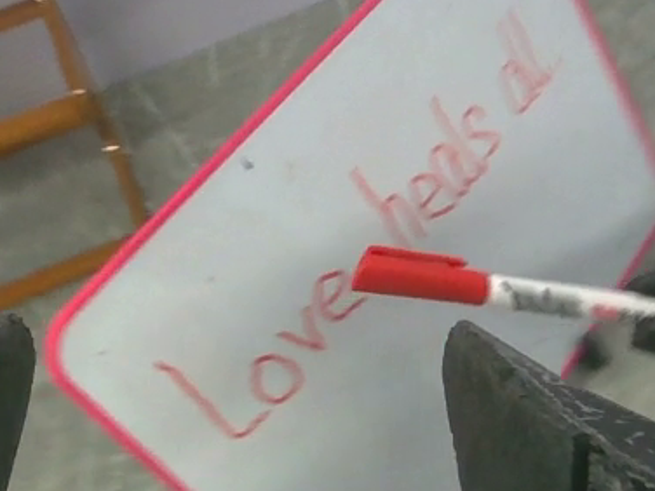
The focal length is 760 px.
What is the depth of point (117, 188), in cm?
71.8
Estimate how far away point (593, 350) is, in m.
0.561
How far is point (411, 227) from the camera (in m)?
0.449
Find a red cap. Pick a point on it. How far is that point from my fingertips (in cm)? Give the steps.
Where the fingertips would meet: pixel (235, 333), depth ≈ 14.9 cm
Red cap: pixel (405, 274), depth ≈ 22.6 cm
Ahead = object depth − fingertip depth = 22.6 − 14.9 = 7.7 cm
Right of the fingertips ≈ 4.8 cm
Down from the fingertips ≈ -0.9 cm
Total distance = √(ahead² + right² + down²) = √(7.7² + 4.8² + (-0.9)²) = 9.1 cm
